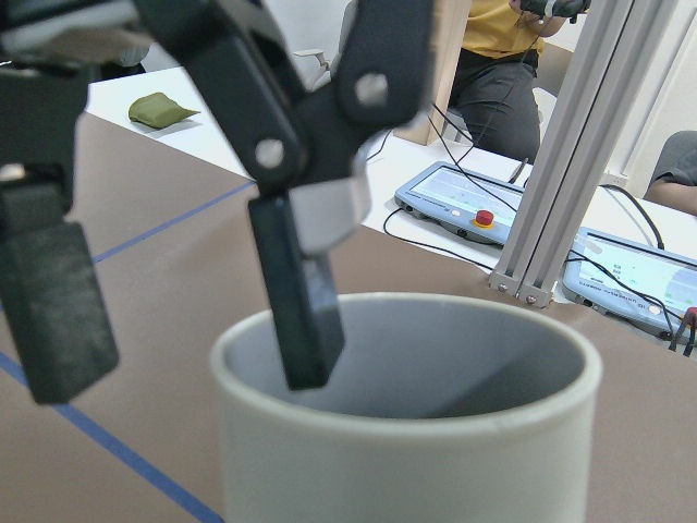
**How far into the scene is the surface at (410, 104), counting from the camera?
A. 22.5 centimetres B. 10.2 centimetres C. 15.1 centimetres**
B.

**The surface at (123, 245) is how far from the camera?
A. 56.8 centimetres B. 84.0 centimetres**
A.

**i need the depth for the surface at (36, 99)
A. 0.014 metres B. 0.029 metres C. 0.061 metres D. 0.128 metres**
D.

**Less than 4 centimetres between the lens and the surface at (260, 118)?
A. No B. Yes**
A.

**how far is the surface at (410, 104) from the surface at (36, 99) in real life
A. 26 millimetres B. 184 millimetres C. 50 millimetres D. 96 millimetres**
D.

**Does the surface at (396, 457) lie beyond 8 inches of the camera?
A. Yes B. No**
B.

